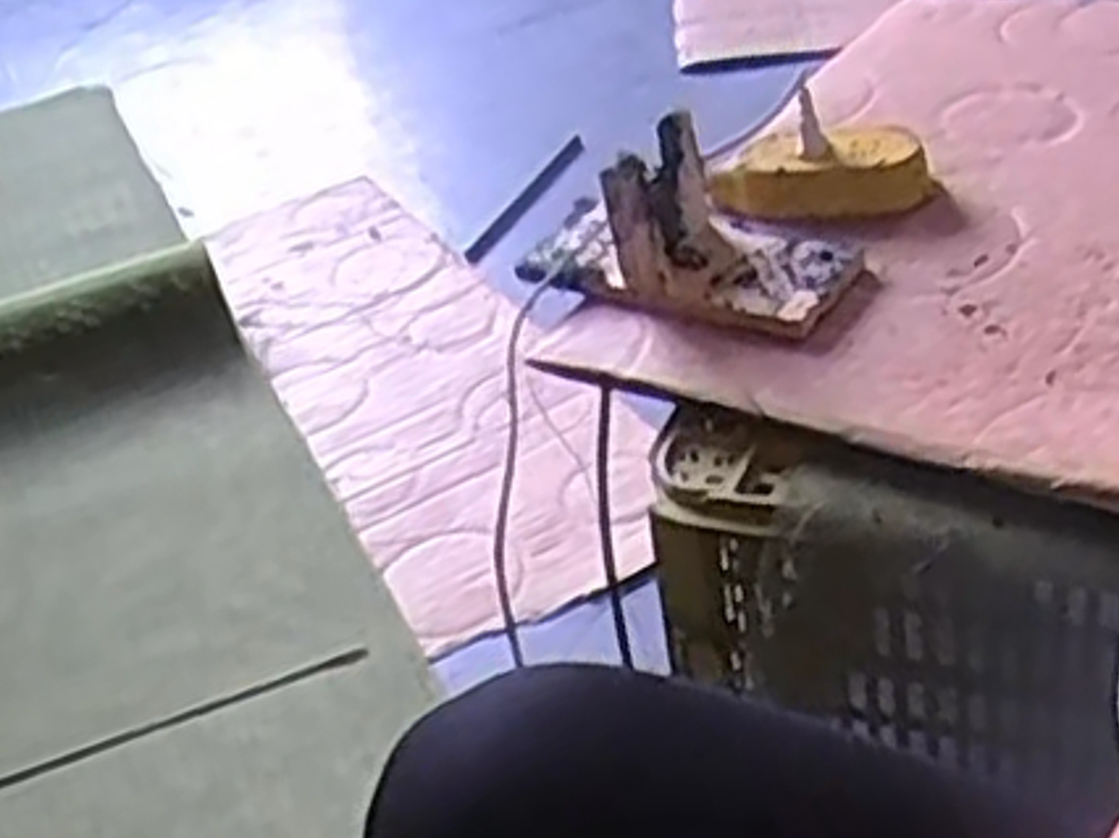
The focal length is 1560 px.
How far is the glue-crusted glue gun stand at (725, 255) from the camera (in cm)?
89.5
